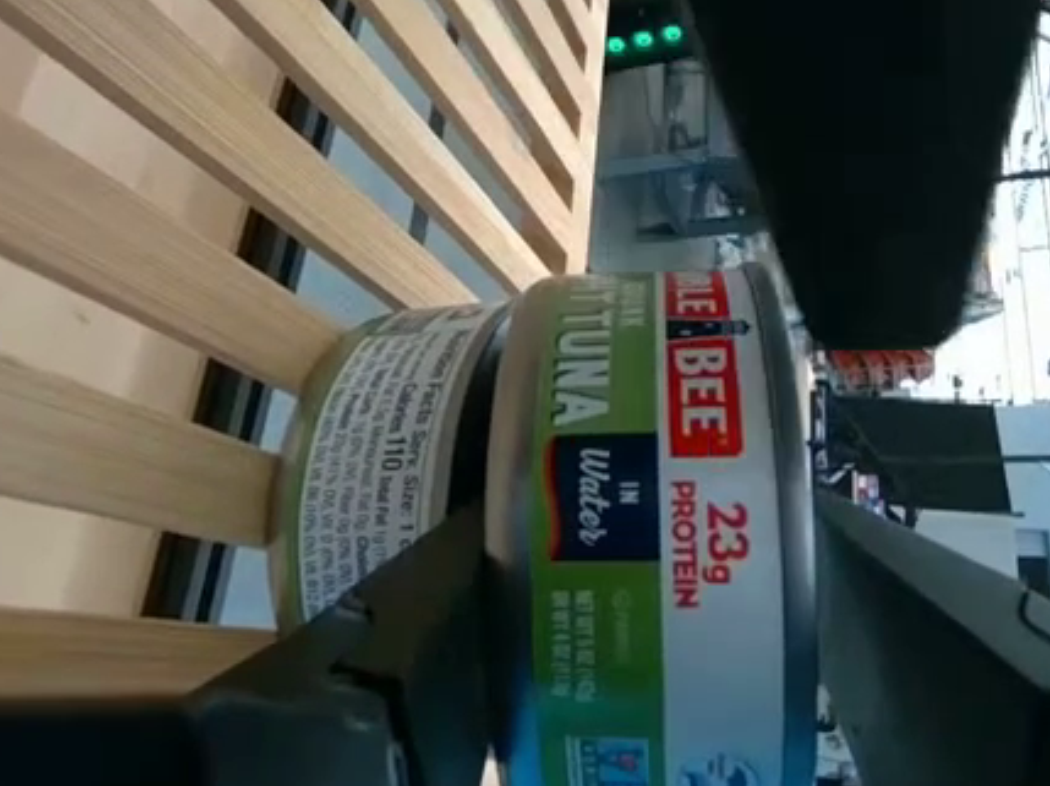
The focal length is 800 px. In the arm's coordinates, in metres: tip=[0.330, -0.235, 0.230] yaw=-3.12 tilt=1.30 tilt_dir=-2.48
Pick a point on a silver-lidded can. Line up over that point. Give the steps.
Silver-lidded can: at (649, 459)
Spot straight below the gripper: (284, 541)
Gap right in the picture ≈ -0.022 m (measured parallel to the ground, though from here the point appears right of the landing spot)
Gap up in the picture ≈ 0.006 m
Picture right, in the arm's axes = (cos(yaw), sin(yaw)) = (cos(-3.12), sin(-3.12)) = (-1.000, -0.022)
Picture up, in the arm's axes = (-sin(yaw), cos(yaw)) = (0.022, -1.000)
Move = gap right × picture right + gap up × picture up = -0.022 × (-1.000, -0.022) + 0.006 × (0.022, -1.000) = (0.022, -0.006) m
New position = tip + move = (0.330, -0.235) + (0.022, -0.006) = (0.352, -0.241) m
Length of the move = √(0.022² + (-0.006)²) = 0.023 m
Lined up already (within 0.02 m)? 0.023 ≥ 0.02, so no
